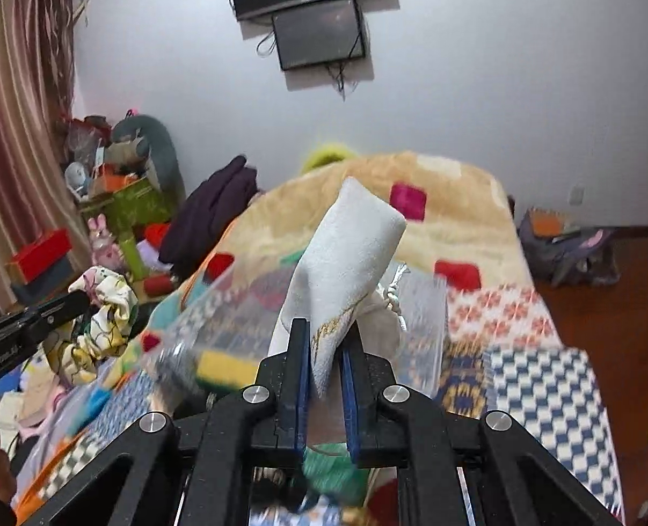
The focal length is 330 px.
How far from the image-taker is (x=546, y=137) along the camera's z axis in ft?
4.01

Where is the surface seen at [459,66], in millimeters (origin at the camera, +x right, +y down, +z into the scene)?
(597, -851, 1176)

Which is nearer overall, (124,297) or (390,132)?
(124,297)

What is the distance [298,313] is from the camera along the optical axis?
112mm

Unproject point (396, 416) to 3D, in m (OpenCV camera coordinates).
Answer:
(0.017, 0.036, 0.071)

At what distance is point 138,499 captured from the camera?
0.136ft

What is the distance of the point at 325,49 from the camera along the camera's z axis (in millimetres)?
1211

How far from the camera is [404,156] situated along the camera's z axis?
0.79m

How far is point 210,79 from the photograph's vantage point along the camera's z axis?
4.770 ft

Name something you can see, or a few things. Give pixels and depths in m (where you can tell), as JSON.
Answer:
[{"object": "patterned blanket", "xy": [533, 378], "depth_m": 0.280}, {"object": "clear bin", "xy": [415, 319]}, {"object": "white pouch", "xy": [351, 249], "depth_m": 0.101}]

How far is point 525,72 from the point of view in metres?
1.09

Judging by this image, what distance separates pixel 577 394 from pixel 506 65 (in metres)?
1.43

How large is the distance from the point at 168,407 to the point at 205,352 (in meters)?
0.07

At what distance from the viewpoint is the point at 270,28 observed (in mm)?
1262

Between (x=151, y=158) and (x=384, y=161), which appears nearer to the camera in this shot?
(x=384, y=161)

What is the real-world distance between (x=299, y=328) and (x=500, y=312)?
443mm

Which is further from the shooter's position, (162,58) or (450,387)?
(162,58)

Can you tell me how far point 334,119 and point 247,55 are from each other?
54.7cm
